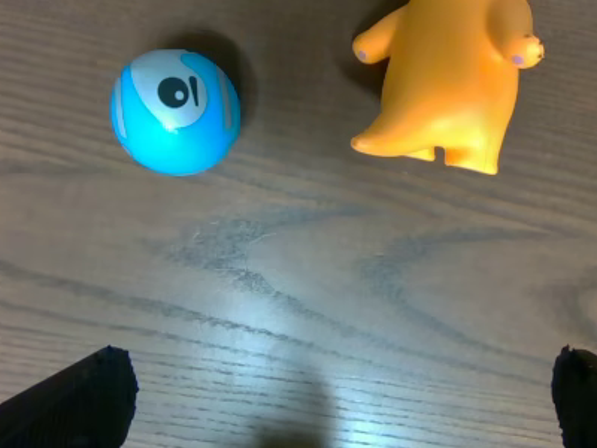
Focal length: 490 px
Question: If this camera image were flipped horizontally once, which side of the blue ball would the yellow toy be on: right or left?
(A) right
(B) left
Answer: B

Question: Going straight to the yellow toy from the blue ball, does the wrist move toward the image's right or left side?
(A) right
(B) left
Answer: A

